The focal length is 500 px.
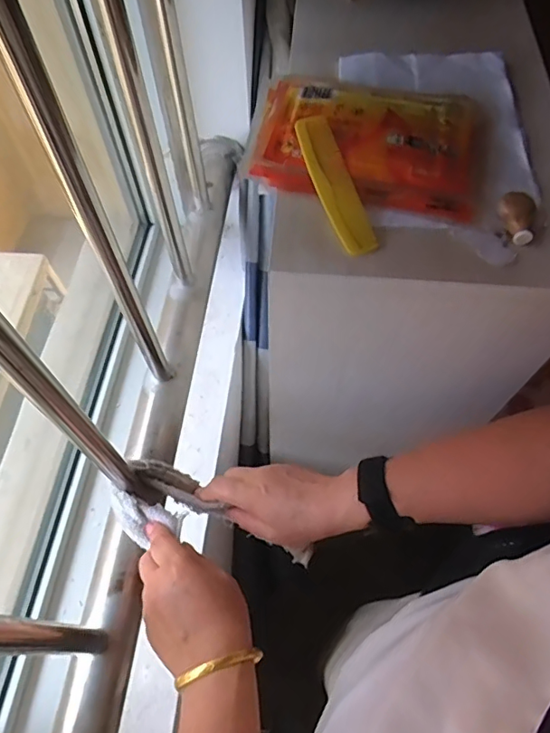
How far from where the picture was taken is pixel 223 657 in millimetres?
338

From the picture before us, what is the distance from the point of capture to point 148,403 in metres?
0.515

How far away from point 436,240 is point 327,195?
0.085 metres

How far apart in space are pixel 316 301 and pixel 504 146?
0.650 ft

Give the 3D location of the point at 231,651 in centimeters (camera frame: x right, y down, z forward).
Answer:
(-3.0, 19.5, 34.5)

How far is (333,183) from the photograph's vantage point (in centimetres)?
37.3

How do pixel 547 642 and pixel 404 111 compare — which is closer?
pixel 547 642

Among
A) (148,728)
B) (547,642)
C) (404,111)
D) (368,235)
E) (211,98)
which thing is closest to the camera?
(547,642)

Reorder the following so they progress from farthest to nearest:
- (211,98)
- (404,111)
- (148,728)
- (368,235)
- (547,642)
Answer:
1. (211,98)
2. (148,728)
3. (404,111)
4. (368,235)
5. (547,642)

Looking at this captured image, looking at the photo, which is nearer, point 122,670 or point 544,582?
point 544,582

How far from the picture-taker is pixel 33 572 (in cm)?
51.2

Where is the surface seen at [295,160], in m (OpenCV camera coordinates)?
(0.015, -0.155, 0.380)

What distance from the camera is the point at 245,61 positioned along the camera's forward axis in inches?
23.10

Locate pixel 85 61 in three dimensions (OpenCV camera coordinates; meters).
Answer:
(-0.210, -0.338, 0.559)

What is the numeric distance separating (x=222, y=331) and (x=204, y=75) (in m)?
0.321

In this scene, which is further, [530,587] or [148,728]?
[148,728]

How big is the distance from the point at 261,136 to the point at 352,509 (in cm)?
30.6

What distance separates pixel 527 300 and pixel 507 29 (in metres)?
0.325

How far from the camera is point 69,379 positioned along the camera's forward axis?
654mm

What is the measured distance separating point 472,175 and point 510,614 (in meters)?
0.300

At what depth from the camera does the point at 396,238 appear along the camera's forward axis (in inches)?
14.32

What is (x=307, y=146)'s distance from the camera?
37.8cm

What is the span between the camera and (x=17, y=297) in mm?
1046
